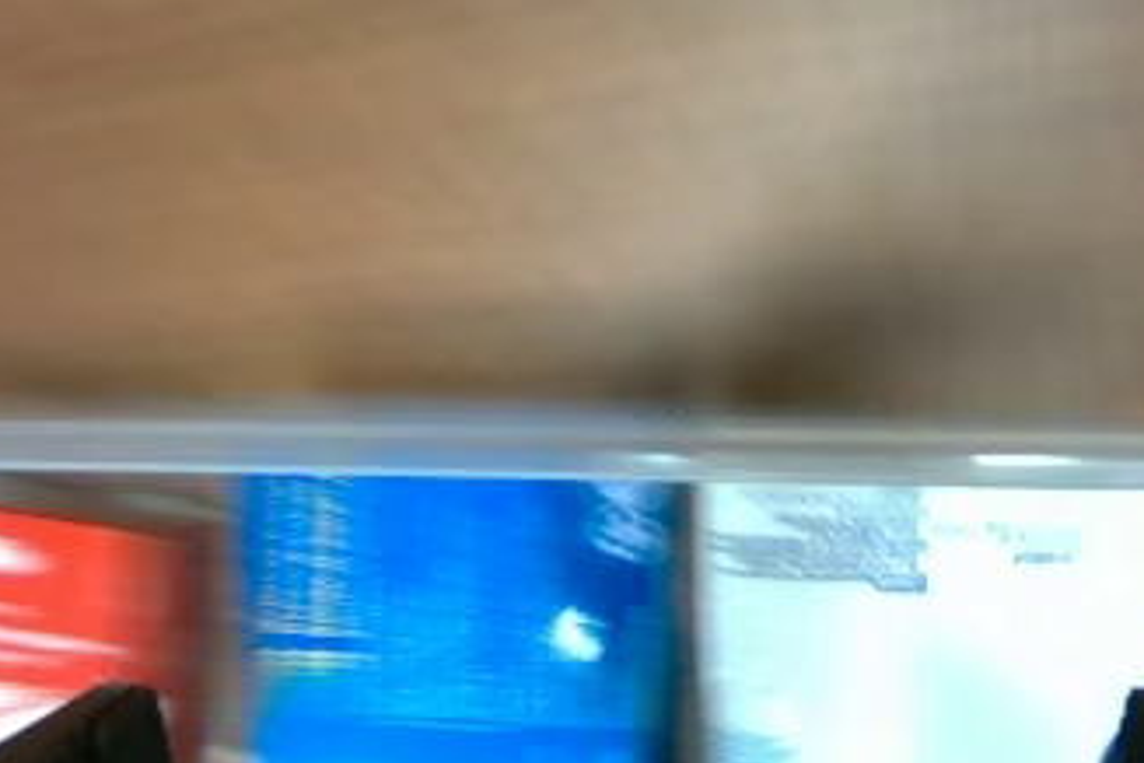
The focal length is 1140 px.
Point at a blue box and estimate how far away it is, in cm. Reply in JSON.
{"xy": [453, 708], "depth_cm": 21.0}
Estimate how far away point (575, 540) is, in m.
0.20
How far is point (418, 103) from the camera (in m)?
0.24
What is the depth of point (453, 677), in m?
0.21
